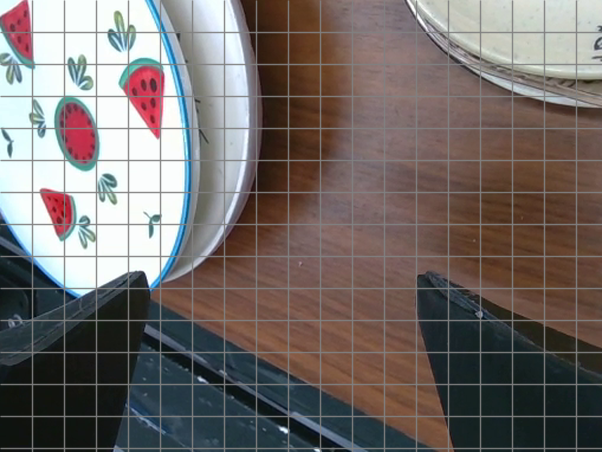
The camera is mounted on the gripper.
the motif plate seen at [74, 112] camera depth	246 mm.
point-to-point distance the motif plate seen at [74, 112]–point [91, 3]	59 mm.
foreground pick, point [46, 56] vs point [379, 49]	Point [379, 49].
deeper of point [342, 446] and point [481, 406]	Point [342, 446].
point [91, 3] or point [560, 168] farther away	Point [91, 3].
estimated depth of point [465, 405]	111 mm.
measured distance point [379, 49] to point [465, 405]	152 mm.
